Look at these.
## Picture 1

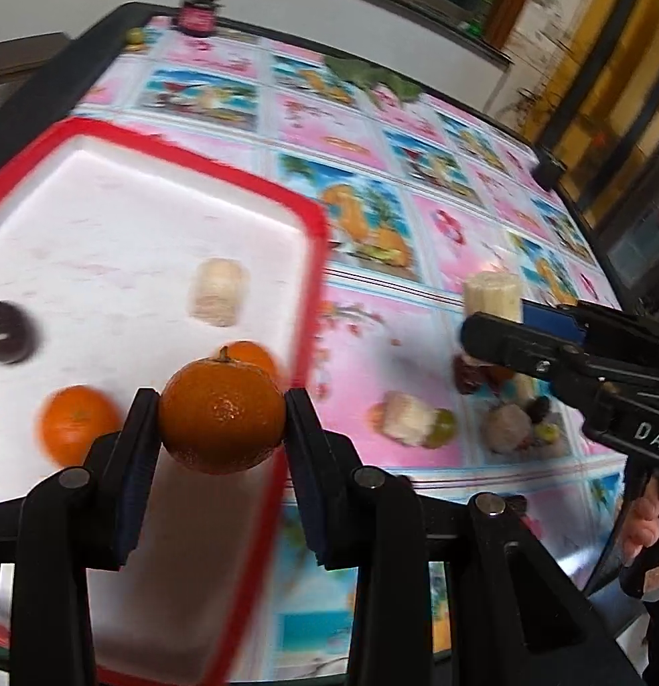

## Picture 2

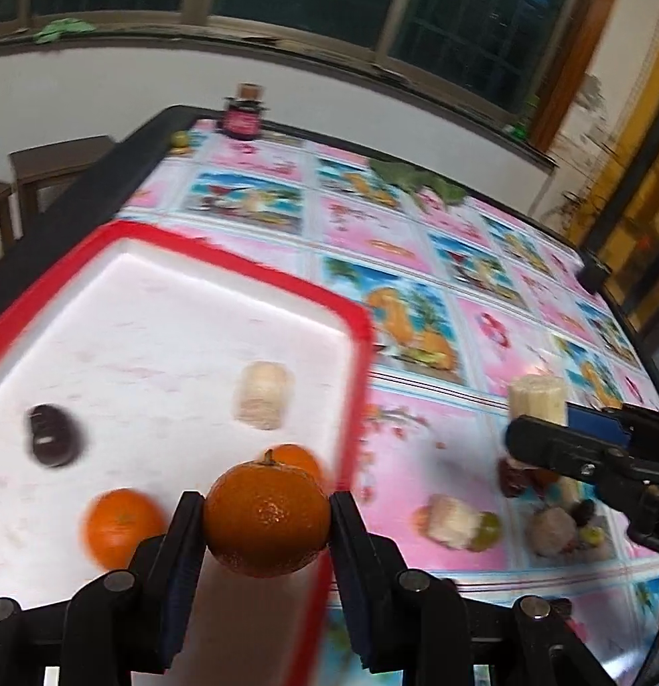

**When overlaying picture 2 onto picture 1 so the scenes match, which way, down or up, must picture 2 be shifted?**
Up

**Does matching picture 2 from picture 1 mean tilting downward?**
No

